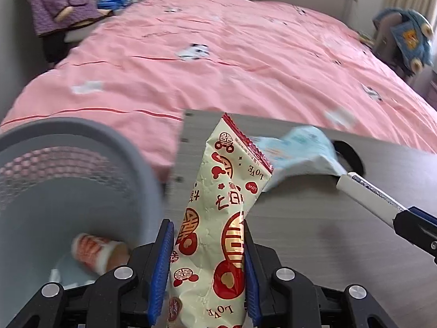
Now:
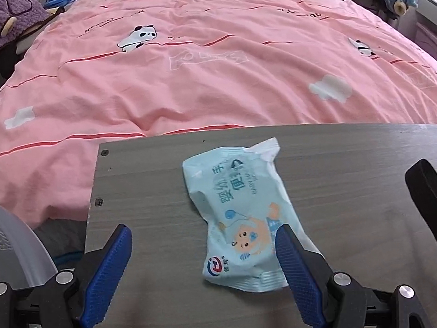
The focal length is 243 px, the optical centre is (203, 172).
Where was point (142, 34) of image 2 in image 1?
[198, 50]
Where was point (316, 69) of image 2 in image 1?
[331, 102]
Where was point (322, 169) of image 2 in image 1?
hidden
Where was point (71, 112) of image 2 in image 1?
[138, 93]
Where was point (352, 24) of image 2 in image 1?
[367, 74]
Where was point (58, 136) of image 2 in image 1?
[126, 108]
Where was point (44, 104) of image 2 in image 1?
[114, 82]
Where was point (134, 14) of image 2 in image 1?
[188, 33]
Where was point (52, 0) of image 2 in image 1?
[103, 2]
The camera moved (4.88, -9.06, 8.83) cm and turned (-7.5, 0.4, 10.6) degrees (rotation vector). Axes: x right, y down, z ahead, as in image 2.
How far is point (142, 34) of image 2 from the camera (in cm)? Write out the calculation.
Match in image 1: (198, 50)
Lens distortion: too large to triangulate
Depth ≈ 47.3 cm
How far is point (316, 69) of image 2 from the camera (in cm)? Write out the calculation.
Match in image 1: (331, 102)
Lens distortion: too large to triangulate
Depth ≈ 36.9 cm
